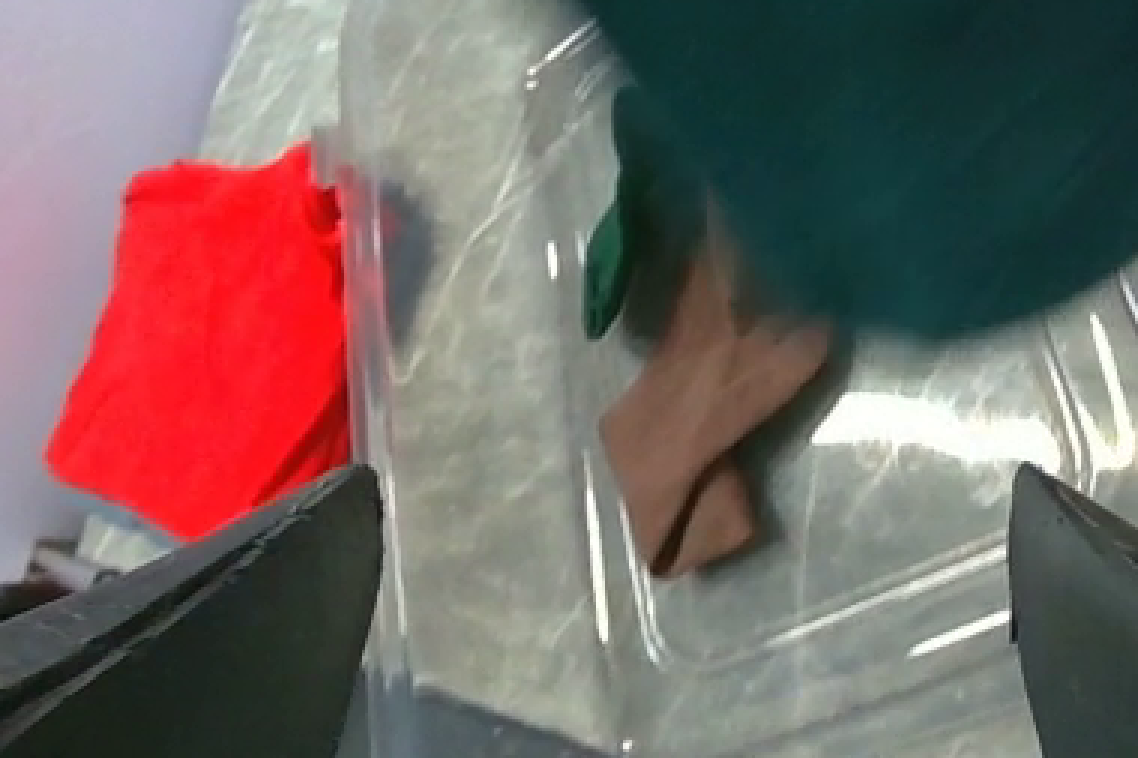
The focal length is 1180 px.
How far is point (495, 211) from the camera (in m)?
0.61
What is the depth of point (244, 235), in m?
0.67
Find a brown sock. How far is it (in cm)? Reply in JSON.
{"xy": [723, 370], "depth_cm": 46.0}
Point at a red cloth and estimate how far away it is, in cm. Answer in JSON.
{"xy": [205, 408], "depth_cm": 64.6}
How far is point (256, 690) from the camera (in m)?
0.11
